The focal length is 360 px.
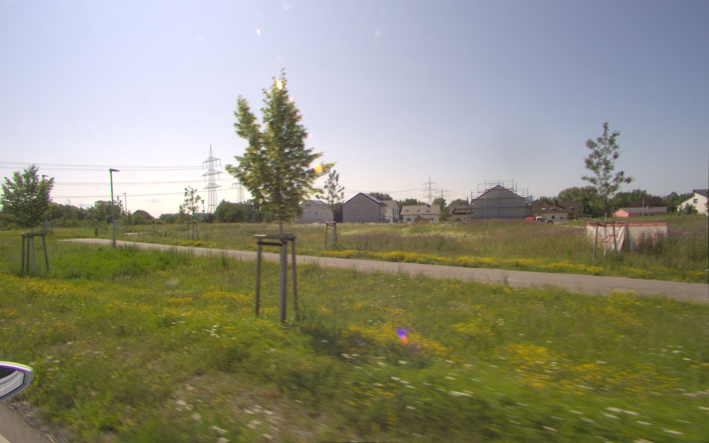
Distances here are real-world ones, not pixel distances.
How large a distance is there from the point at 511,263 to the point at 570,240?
21.2ft

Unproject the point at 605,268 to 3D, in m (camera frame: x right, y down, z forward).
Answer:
(9.64, 1.50, 13.98)

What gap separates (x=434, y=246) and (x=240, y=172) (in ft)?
58.5

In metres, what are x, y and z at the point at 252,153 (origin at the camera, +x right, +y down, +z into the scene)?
(-1.99, -1.39, 7.02)

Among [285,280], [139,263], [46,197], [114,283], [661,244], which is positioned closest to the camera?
[285,280]

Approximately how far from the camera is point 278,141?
5983 mm

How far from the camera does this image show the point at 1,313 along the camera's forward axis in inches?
234

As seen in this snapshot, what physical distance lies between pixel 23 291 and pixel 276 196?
17.7 feet

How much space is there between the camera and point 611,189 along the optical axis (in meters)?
14.6

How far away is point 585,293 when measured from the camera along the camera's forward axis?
9322 mm

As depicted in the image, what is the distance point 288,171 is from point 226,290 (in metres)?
5.98

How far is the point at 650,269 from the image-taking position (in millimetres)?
13219

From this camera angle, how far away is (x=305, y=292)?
10.4 meters

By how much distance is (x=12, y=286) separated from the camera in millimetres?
8254

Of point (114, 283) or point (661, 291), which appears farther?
point (114, 283)

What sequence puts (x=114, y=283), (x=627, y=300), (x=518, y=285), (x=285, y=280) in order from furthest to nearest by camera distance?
(x=114, y=283) > (x=518, y=285) > (x=627, y=300) > (x=285, y=280)

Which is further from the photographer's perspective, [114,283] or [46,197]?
[46,197]

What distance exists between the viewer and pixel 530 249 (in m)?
19.8

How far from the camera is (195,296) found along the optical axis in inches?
380

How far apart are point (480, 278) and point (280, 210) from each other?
29.9ft

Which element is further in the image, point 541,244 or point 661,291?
point 541,244

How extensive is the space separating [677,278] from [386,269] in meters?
10.1

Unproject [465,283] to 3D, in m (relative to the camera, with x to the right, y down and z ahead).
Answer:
(3.43, 1.66, 11.25)
